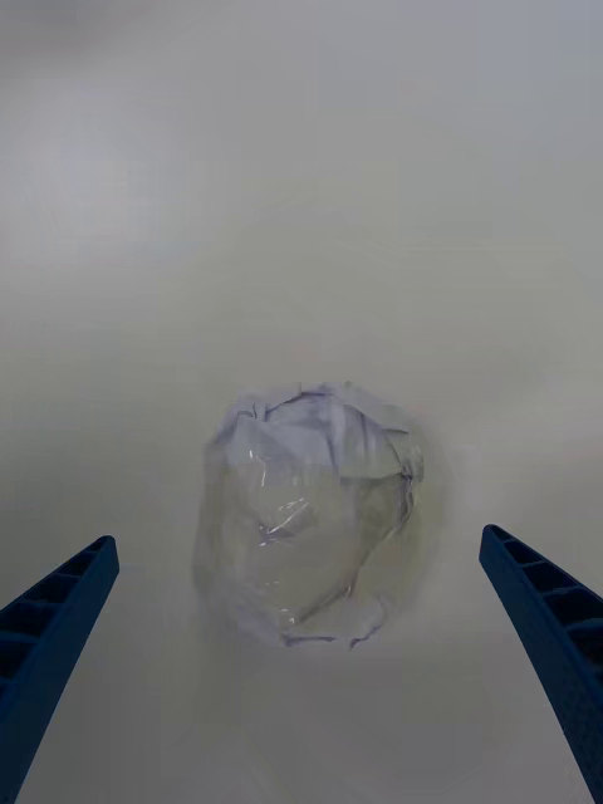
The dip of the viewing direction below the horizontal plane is 73°.
